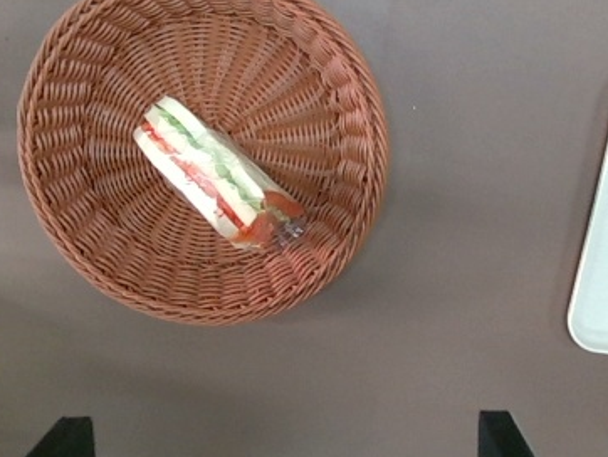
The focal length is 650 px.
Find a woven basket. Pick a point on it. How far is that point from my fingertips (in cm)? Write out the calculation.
Where the fingertips would meet: pixel (282, 393), depth: about 16.3 cm
Woven basket: pixel (219, 36), depth: about 54.1 cm
Forward = object depth - fingertip depth = 54.1 - 16.3 = 37.8 cm
Right of the fingertips: about -8.1 cm
Down from the fingertips: about -17.6 cm
Total distance = sqrt(forward^2 + right^2 + down^2) = sqrt(37.8^2 + (-8.1)^2 + (-17.6)^2) = 42.5 cm
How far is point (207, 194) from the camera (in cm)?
47.7
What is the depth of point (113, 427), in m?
0.629
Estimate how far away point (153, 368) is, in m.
0.616
